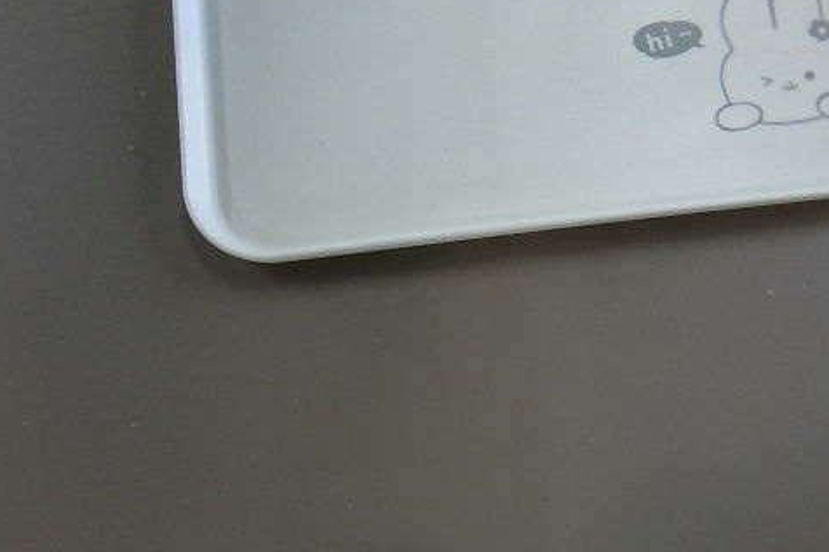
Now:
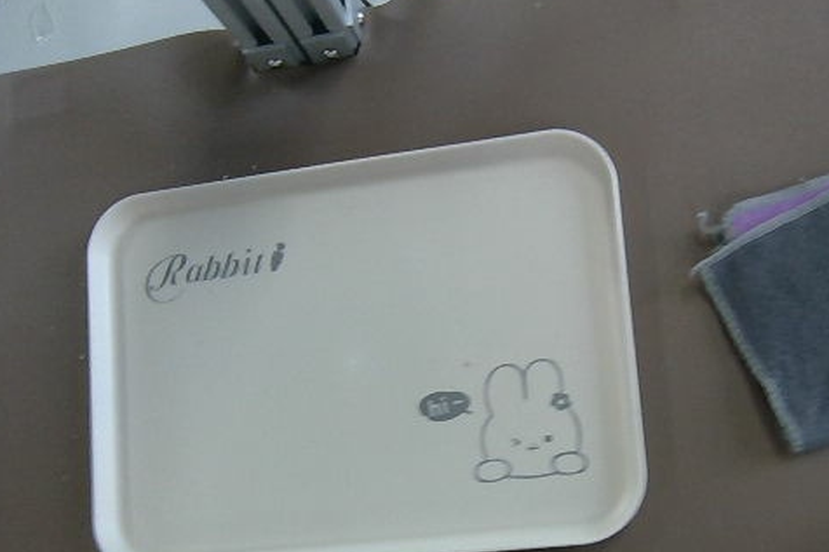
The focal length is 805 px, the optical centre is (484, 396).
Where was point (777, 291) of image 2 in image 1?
out of view
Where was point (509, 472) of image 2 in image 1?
[760, 118]
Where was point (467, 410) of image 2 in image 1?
[698, 43]
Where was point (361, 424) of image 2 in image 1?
[556, 62]
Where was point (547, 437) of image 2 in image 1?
[808, 74]
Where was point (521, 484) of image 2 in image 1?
[777, 132]
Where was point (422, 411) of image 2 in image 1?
[638, 46]
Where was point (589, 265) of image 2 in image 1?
out of view
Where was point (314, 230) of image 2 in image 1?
out of view
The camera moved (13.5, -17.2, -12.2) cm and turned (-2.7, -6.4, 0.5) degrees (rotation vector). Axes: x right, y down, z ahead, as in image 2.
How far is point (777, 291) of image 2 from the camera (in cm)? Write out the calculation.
Match in image 1: out of view, so can't triangulate
Estimated depth: about 41.1 cm
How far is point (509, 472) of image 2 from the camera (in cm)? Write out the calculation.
Match in image 1: (760, 118)
Lens distortion: small
Corrected for the turn = (760, 118) rotated by (2.7, 6.4, -0.5) degrees = (868, 58)
Parallax in y = 58 - 472 = -414 px
Pixels from centre = 58 - 396 = -338 px
Depth = (focal length * move down - pixels from centre * move ahead) / parallax = (805 * (-17.2) - (-338) * (-12.2)) / (-414) = (-13846 - 4123.6) / (-414) = -17969.6 / (-414) = 43.4 cm
